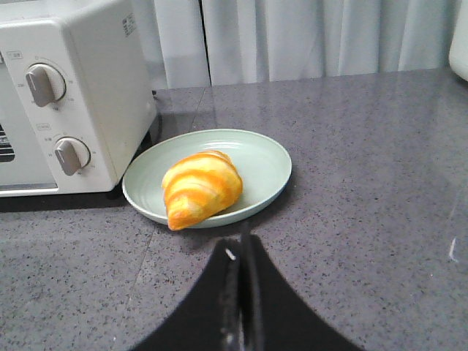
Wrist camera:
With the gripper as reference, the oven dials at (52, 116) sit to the left.
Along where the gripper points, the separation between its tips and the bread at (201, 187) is 8.1 inches.
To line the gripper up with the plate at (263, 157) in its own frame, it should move 1.4 inches to the right and 3.1 inches down.
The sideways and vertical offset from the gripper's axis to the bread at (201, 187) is 1.3 inches to the left and 2.5 inches down.
